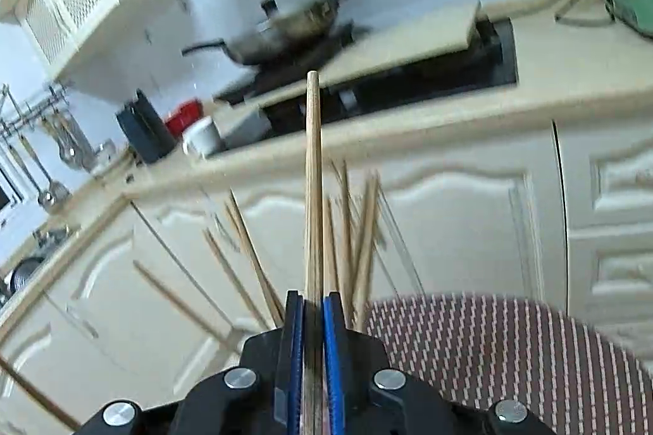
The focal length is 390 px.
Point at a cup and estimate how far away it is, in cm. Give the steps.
Position in the image: (200, 141)
Edge pixels: (183, 148), (218, 131)
Size in the image = √((218 - 183)² + (148 - 131)²) = 39 px
True size ≈ 10.2 cm
Depth = focal length · true size / size in the image = 390 · 10.2 / 39 = 102.0 cm
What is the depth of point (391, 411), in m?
0.073
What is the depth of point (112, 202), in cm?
113.3
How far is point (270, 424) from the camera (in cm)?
6.8
